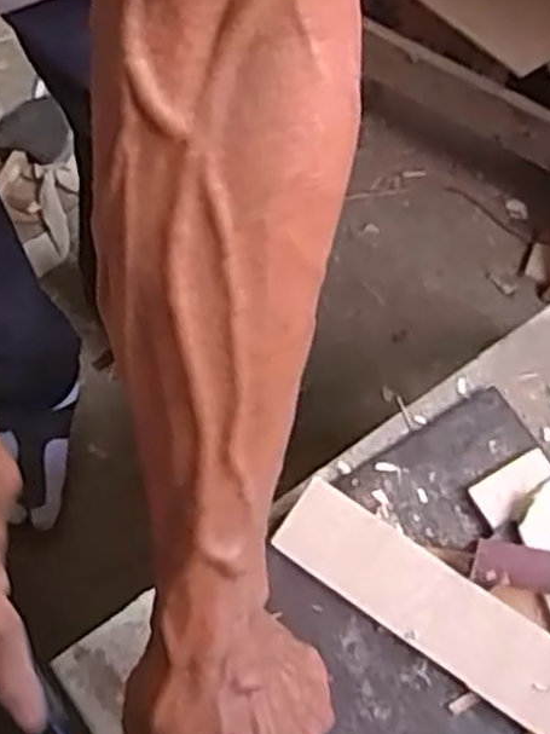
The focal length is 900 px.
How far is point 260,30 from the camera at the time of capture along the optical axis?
23.9 centimetres

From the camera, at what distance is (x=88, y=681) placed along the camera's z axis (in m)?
0.43

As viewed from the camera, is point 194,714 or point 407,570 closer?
point 194,714

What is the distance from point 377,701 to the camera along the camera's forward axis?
1.427ft

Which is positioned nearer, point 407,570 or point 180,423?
point 180,423

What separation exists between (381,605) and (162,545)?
0.519ft

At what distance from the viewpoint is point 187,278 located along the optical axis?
269 mm

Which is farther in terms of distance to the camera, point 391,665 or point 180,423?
point 391,665

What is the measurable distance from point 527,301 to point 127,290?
3.221 feet

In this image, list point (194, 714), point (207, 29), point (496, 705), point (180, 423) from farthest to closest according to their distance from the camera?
point (496, 705) → point (194, 714) → point (180, 423) → point (207, 29)

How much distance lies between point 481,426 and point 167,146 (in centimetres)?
29.4

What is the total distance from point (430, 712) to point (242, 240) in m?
0.28

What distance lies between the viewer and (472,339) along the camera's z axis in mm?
1157

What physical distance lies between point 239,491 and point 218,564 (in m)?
0.03

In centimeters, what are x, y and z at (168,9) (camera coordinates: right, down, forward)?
(-2.8, -9.3, 23.5)

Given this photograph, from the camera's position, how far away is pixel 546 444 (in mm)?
497

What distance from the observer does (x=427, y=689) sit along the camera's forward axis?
438mm

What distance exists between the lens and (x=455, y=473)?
481 millimetres

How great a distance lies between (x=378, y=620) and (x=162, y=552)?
0.524 ft

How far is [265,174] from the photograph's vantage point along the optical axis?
25.5cm

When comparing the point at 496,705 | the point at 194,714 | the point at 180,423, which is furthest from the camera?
the point at 496,705

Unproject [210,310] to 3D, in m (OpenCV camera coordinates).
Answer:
(-0.020, -0.017, 0.274)

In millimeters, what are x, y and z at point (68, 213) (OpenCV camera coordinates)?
(-278, -204, 1181)
